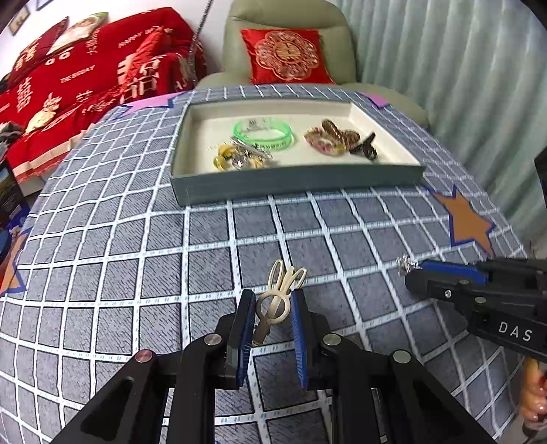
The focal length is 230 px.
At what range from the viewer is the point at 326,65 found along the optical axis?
1008 millimetres

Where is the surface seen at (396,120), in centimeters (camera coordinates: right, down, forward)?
(28.8, -24.4, 44.5)

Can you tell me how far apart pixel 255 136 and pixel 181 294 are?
229mm

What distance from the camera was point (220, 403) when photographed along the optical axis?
3.97 inches

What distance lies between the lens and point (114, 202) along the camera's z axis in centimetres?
20.7

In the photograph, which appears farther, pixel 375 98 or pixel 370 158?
pixel 375 98

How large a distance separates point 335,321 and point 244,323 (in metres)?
0.086

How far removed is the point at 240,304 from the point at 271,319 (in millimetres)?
29

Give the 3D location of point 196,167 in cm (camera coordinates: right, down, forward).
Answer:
(-8.6, -6.2, 24.3)

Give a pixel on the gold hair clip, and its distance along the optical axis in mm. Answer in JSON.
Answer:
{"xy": [277, 298], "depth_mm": 123}

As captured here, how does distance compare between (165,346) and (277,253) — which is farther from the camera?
(277,253)

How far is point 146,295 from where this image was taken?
0.145 m

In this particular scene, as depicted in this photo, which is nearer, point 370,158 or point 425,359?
point 425,359

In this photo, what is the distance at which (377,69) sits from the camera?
1035 mm

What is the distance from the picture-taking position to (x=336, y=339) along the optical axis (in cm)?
7.3

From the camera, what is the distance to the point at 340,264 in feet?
0.572

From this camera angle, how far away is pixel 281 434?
0.295 feet

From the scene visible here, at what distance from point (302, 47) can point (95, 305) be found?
1.242 metres
